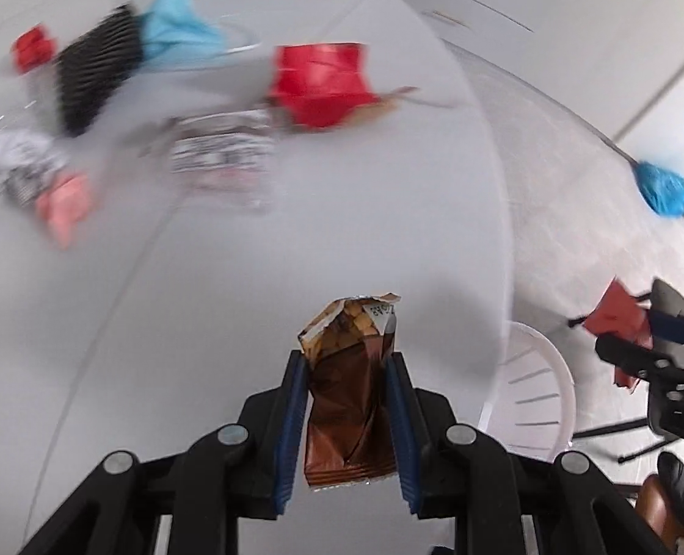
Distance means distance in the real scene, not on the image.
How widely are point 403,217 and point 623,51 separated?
1.985m

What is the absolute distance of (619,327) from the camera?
0.619 ft

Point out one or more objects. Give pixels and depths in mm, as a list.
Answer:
- crinkled brown wrapper (347, 399): 114 mm
- white worktop (167, 338): 204 mm

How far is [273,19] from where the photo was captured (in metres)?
0.342

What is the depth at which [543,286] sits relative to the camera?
1.210 meters

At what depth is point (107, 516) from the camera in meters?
0.048

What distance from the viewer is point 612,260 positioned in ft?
4.498

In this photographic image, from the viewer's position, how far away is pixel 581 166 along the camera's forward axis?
5.130ft

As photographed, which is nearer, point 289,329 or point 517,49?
point 289,329

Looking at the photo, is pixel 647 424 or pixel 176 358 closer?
pixel 176 358

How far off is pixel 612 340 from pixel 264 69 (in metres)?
0.350

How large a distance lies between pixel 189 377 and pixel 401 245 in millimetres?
164

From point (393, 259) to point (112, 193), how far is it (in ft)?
0.681

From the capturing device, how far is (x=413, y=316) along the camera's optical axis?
0.242m

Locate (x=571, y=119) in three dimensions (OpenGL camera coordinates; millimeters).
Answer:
(1315, 908, -1722)

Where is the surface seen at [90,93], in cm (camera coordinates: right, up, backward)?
(-19.7, 14.4, -21.9)

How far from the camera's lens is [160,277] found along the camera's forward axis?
216mm

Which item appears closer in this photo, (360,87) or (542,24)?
(360,87)
